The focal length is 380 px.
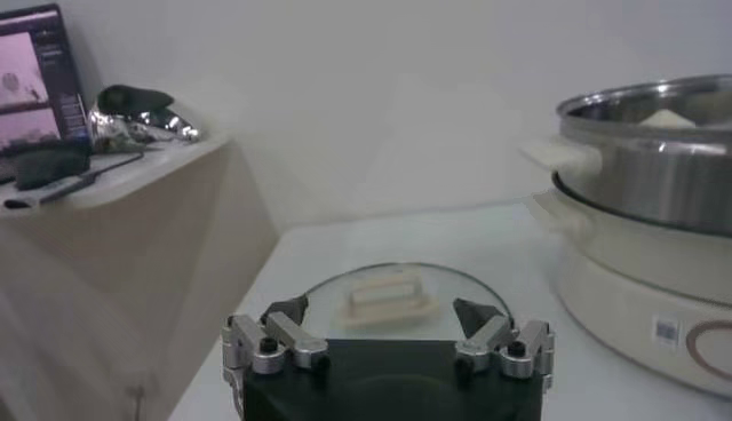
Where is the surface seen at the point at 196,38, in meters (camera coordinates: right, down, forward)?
(-0.296, -0.299, 0.644)

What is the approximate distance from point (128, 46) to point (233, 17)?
7.88 inches

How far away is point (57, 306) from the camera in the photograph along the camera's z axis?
2.841 ft

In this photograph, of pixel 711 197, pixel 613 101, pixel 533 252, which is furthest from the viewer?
pixel 533 252

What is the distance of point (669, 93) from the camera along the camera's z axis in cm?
42.7

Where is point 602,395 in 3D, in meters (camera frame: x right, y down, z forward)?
(0.203, 0.159, 0.323)

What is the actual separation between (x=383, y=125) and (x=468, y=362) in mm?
577

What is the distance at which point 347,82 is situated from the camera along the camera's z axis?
2.165ft

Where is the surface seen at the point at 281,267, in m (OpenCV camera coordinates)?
(-0.141, 0.090, 0.616)

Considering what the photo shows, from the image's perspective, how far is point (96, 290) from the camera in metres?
0.847

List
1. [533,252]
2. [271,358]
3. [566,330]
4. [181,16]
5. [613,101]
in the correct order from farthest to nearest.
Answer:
[181,16] > [533,252] > [613,101] > [566,330] > [271,358]

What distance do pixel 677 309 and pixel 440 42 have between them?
0.507 metres

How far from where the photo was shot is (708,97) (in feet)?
1.371

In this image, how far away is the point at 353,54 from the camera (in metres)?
0.641

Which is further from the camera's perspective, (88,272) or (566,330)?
(88,272)

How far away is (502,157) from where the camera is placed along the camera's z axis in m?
0.694

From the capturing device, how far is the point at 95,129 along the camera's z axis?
638mm

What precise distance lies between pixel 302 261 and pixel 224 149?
27.6cm

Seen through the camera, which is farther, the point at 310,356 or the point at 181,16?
the point at 181,16

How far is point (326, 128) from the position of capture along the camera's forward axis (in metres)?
0.693

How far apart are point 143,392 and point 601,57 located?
126.1 centimetres

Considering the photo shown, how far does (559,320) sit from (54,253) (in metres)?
0.988

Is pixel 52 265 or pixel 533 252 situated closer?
pixel 533 252
